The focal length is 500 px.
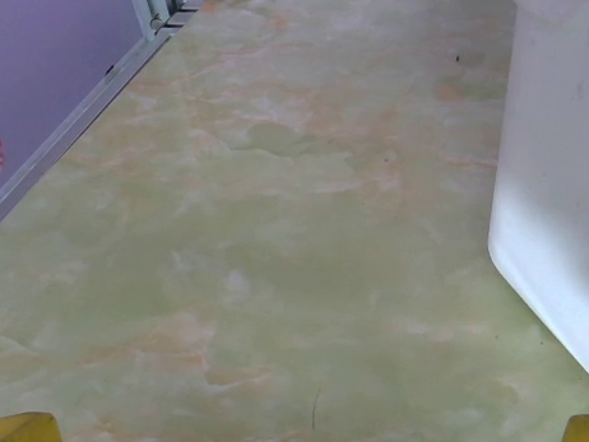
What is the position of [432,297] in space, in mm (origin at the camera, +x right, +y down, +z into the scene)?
(54, 30, 194)

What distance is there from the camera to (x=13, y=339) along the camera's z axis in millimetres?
203

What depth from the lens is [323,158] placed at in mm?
264

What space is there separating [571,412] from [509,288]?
51 millimetres

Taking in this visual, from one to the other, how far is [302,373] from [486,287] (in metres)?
0.080

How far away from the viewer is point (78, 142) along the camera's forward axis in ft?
0.991

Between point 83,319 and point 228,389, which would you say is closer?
point 228,389

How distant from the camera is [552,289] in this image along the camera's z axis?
155 millimetres

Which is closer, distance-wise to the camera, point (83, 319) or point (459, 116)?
point (83, 319)

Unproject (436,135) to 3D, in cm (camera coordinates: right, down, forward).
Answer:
(7.5, -4.5, 26.7)

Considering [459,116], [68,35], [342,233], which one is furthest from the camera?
[68,35]

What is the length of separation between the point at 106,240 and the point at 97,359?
0.216 ft

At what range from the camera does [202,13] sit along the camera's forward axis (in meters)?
0.415

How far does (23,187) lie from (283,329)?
21.1cm

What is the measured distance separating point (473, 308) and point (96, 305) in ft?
0.506

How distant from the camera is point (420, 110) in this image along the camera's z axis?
28.5cm

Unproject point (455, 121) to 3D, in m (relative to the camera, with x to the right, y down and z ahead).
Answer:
(0.087, -0.054, 0.273)

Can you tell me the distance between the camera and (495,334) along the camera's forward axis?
7.05 inches

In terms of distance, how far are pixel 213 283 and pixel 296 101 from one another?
0.460ft

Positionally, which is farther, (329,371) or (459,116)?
(459,116)

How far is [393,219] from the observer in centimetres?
22.6

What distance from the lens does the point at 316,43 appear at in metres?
0.354

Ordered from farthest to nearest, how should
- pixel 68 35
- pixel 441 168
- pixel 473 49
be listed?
pixel 68 35, pixel 473 49, pixel 441 168
